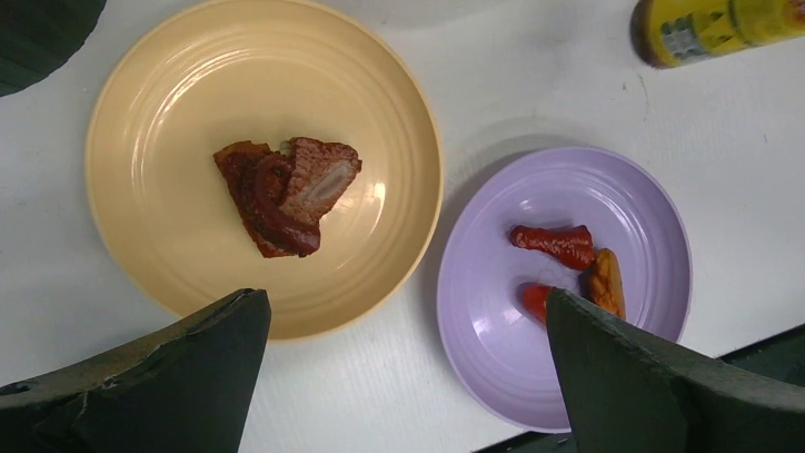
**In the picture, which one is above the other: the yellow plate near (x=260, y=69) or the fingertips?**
the yellow plate near (x=260, y=69)

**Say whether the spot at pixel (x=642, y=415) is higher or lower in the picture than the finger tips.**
lower

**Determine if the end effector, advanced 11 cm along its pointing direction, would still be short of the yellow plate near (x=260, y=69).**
yes

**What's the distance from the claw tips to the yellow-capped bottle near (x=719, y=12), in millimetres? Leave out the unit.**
290

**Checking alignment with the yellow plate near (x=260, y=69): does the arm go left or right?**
left

